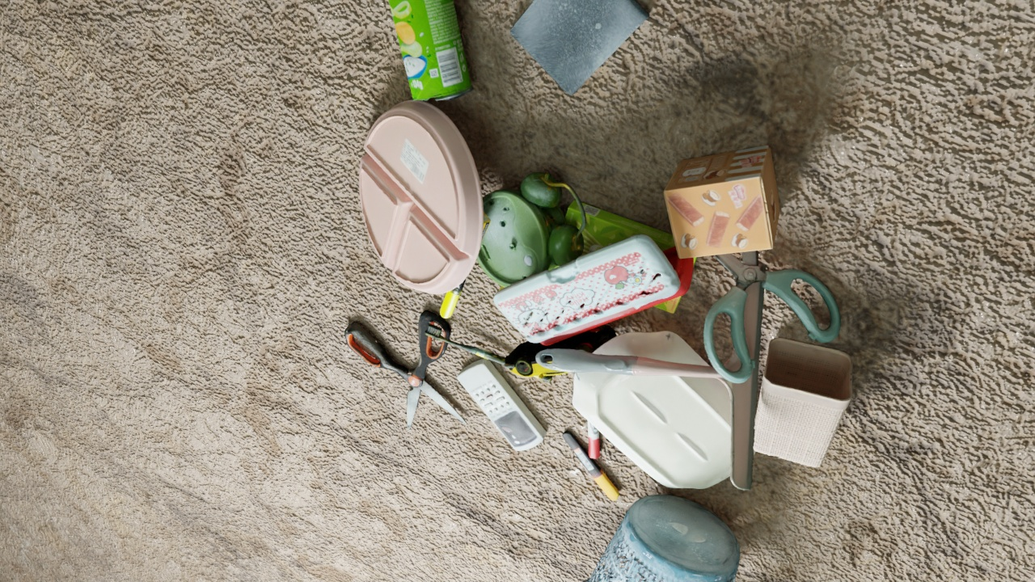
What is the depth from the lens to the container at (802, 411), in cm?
84.0
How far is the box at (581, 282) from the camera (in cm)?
81.4
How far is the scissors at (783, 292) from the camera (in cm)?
79.7
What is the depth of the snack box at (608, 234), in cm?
86.4
